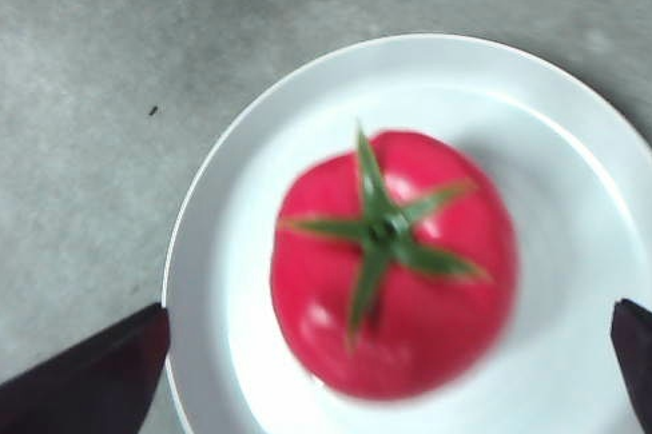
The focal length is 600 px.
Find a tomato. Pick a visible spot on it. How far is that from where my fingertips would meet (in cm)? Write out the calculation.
Where the fingertips would meet: pixel (394, 320), depth ≈ 12.3 cm
Tomato: pixel (396, 263), depth ≈ 16.7 cm
Forward = object depth - fingertip depth = 16.7 - 12.3 = 4.4 cm
Right of the fingertips ≈ 0.1 cm
Down from the fingertips ≈ -0.5 cm
Total distance = sqrt(forward^2 + right^2 + down^2) = sqrt(4.4^2 + 0.1^2 + (-0.5)^2) = 4.4 cm
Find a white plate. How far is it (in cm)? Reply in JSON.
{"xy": [537, 423], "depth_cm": 20.3}
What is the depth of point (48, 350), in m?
0.256
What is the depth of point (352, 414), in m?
0.218
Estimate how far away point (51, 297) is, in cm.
26.0
